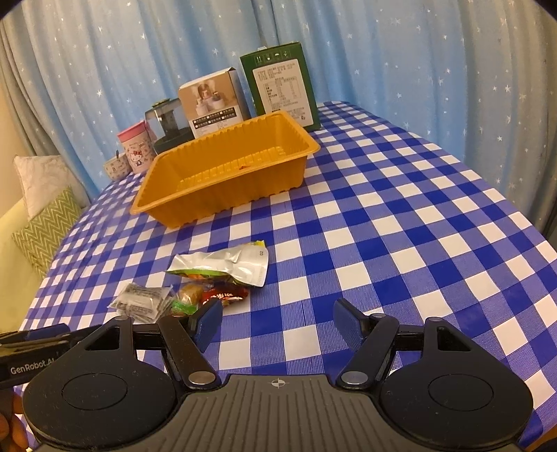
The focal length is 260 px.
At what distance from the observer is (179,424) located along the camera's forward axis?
40 millimetres

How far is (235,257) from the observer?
266 millimetres

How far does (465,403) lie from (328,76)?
0.882 metres

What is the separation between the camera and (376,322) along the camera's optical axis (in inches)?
3.50

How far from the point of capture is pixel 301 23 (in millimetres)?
547

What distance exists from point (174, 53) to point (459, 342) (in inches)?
39.96

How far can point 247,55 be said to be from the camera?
1.354 ft

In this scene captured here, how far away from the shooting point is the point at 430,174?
31.5 centimetres

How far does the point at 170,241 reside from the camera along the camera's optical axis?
350 millimetres

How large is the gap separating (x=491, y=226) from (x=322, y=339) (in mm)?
224

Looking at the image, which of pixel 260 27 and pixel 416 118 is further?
pixel 416 118

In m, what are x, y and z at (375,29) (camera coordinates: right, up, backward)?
(0.298, 0.649, -0.560)

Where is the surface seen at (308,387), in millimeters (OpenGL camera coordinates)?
(7, -34, -54)

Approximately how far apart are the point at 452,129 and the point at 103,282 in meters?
1.105

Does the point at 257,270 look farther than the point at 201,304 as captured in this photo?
Yes

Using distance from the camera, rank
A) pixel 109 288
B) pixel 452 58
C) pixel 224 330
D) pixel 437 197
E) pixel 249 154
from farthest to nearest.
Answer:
1. pixel 452 58
2. pixel 249 154
3. pixel 109 288
4. pixel 437 197
5. pixel 224 330

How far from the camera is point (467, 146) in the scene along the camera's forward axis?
0.768m

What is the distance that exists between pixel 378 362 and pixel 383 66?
88.5cm

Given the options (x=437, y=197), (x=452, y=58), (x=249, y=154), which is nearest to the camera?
(x=437, y=197)

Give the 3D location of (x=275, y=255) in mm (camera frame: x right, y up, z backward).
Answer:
(-3, -16, -277)

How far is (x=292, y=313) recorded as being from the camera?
0.217 m

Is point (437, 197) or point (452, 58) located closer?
point (437, 197)

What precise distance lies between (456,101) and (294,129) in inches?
29.20
